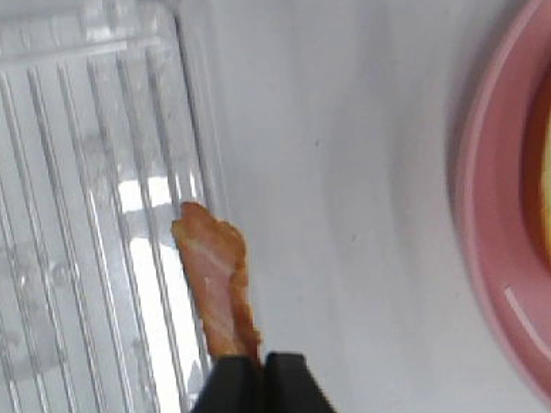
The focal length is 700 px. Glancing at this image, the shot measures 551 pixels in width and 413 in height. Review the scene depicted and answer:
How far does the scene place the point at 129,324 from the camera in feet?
0.910

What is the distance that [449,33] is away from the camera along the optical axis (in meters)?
0.269

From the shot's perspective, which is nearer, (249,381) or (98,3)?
(249,381)

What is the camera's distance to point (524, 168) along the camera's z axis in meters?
0.266

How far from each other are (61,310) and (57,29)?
10.8cm

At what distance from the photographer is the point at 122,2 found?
0.260 metres

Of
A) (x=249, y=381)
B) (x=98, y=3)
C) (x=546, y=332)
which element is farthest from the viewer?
(x=546, y=332)

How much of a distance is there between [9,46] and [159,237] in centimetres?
9.0

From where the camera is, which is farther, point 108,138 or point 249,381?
point 108,138

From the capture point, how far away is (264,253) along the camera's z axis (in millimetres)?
277

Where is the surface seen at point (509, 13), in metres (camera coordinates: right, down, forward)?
(0.087, -0.072, 0.269)

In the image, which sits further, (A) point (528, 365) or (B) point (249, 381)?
(A) point (528, 365)

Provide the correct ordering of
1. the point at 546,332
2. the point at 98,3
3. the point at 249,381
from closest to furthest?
1. the point at 249,381
2. the point at 98,3
3. the point at 546,332

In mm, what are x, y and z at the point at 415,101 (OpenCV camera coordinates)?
(54, -40, 272)

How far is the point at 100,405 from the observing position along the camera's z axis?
0.280m

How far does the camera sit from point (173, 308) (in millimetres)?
278

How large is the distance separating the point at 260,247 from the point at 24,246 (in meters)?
0.092

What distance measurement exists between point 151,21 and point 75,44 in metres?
0.029

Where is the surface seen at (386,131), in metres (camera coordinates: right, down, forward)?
(0.043, -0.029, 0.273)

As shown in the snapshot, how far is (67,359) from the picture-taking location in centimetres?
27.8

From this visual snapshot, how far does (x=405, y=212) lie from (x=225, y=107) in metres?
0.082

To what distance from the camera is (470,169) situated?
253mm

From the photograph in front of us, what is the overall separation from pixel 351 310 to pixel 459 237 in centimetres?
5.2
